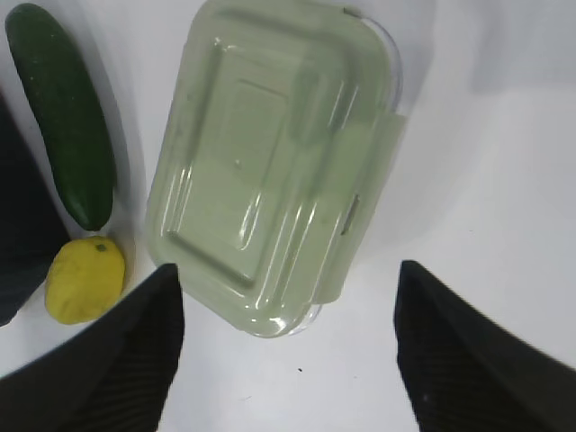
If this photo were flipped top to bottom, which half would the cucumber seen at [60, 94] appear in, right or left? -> Left
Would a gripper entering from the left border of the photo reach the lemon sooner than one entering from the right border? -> Yes
